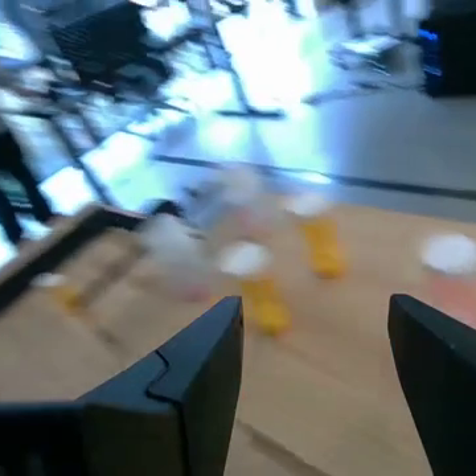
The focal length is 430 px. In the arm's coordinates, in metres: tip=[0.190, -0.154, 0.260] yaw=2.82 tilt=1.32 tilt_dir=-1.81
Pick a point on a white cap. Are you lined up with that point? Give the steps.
White cap: at (451, 253)
Where the gripper would land if it went straight down: below the picture
Offset right in the picture ≈ 0.052 m
Offset up in the picture ≈ 0.083 m
Picture right, in the arm's axes = (cos(yaw), sin(yaw)) = (cos(2.82), sin(2.82)) = (-0.949, 0.316)
Picture up, in the arm's axes = (-sin(yaw), cos(yaw)) = (-0.316, -0.949)
Move = offset right × picture right + offset up × picture up = 0.052 × (-0.949, 0.316) + 0.083 × (-0.316, -0.949) = (-0.076, -0.062) m
Target = tip + move = (0.190, -0.154) + (-0.076, -0.062) = (0.114, -0.216) m
Length of the move = √((-0.076)² + (-0.062)²) = 0.098 m
Lined up (within 0.02 m)? 0.098 ≥ 0.02, so no
